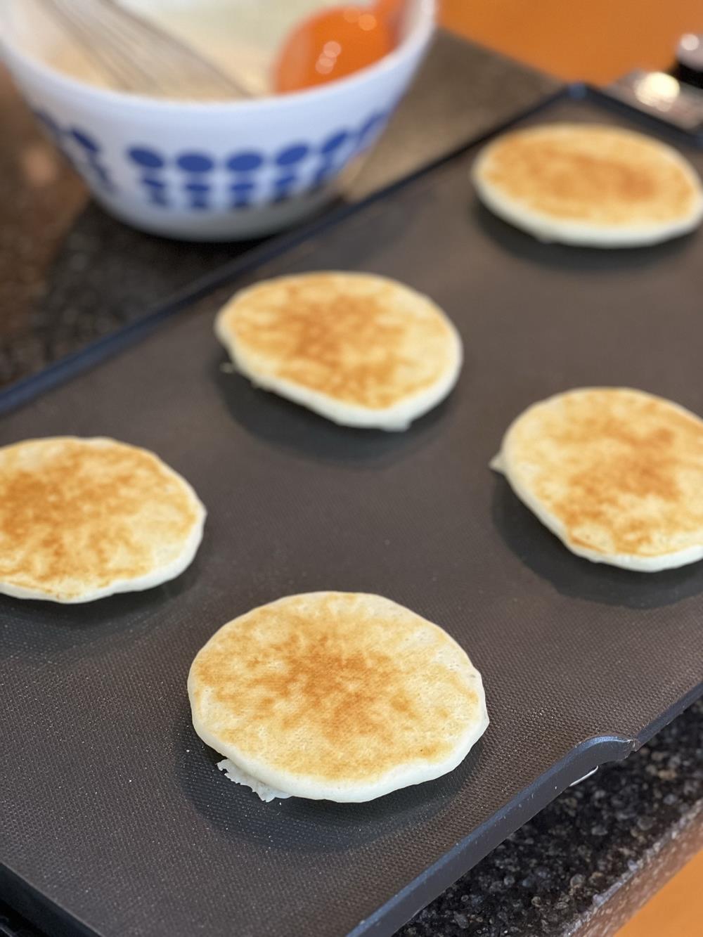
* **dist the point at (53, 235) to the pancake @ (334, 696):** 13.6in.
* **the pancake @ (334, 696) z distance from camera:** 24.4in.
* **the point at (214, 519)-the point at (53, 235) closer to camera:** The point at (214, 519).
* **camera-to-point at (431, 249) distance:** 32.5in.
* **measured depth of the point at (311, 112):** 30.6in.
